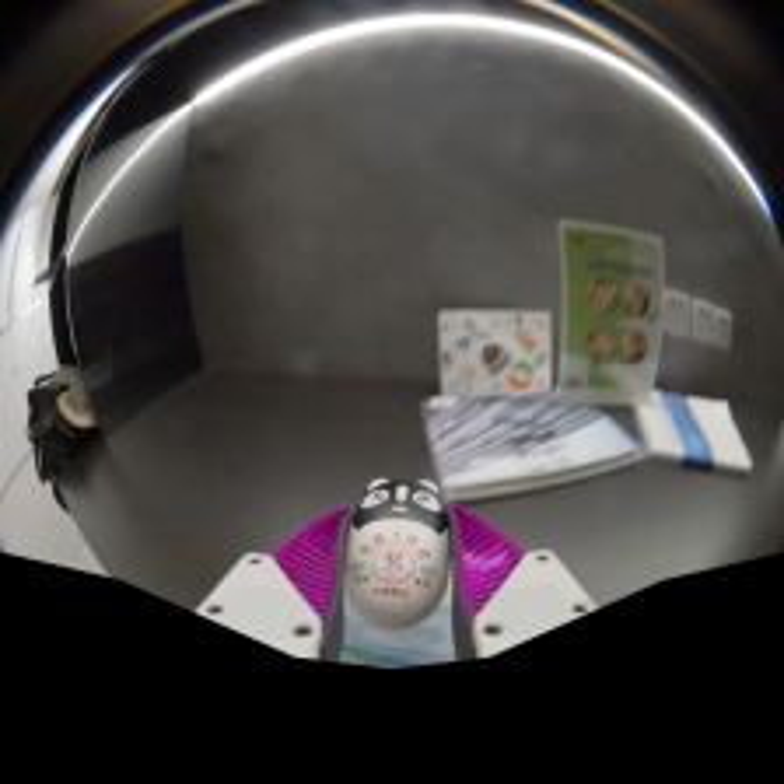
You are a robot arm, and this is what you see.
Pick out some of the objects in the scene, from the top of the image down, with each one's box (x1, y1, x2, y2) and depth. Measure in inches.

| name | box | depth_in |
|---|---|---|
| green booklet | [560, 220, 665, 402] | 14.7 |
| white illustrated card | [438, 308, 553, 396] | 20.6 |
| white patterned book | [424, 392, 644, 500] | 15.2 |

